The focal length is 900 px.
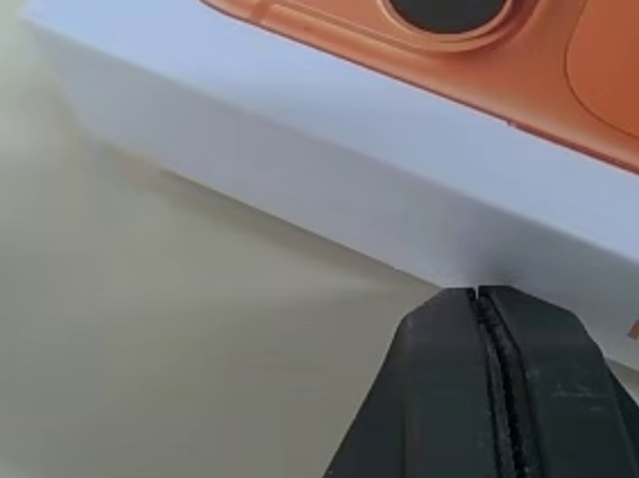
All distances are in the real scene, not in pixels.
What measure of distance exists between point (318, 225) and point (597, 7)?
0.134 feet

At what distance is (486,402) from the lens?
74mm

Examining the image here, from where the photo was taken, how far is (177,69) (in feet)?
0.32

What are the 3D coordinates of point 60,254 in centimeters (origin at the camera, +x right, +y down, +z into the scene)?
(-3.5, 0.2, 12.4)

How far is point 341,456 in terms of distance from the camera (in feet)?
0.24

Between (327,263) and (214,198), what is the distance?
0.062 feet

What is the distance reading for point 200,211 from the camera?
12.5 centimetres

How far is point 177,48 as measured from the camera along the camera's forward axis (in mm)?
97

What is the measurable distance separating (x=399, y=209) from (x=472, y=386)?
25 mm

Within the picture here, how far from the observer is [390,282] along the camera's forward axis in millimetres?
118

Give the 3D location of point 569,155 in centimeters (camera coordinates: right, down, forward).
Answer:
(2.5, -0.8, 8.7)

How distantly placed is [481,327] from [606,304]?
1.3cm

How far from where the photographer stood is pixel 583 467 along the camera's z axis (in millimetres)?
64

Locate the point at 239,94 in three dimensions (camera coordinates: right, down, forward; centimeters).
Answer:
(-0.8, -1.5, 9.4)

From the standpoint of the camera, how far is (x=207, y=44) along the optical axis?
0.318 feet

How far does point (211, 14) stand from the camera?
98 millimetres

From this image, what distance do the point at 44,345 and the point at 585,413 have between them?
0.241 ft
